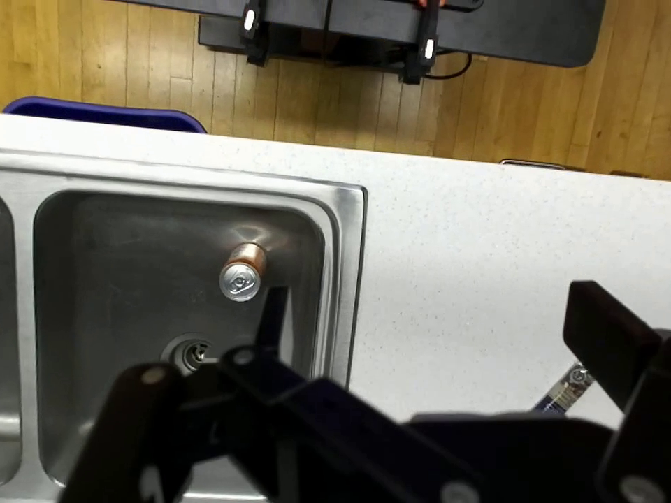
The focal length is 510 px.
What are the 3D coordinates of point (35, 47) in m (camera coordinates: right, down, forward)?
(-0.812, -0.555, 1.385)

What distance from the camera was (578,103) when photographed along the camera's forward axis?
1.539 metres

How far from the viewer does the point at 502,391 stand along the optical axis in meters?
0.731

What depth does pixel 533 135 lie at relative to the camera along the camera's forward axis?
5.101ft

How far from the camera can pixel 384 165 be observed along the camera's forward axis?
645 mm

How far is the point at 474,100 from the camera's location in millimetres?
1517

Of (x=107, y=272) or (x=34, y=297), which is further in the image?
(x=107, y=272)

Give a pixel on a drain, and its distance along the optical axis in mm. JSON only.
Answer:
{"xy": [188, 351], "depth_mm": 789}

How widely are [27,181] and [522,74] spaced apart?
1.354 meters

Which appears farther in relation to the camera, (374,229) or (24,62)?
(24,62)

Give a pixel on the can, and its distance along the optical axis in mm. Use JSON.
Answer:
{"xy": [242, 276], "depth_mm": 695}

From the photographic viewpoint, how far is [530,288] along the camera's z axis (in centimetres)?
69.8

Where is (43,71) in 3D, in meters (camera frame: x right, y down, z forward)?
(-0.800, -0.494, 1.402)

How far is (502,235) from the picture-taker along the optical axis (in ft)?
2.224

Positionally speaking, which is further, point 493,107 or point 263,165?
point 493,107

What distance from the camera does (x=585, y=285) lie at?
154 mm

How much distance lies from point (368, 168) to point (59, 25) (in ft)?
3.896

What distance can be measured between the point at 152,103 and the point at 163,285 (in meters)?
0.872

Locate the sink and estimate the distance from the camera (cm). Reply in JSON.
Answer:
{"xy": [347, 265], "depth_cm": 65.9}

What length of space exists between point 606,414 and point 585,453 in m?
0.784
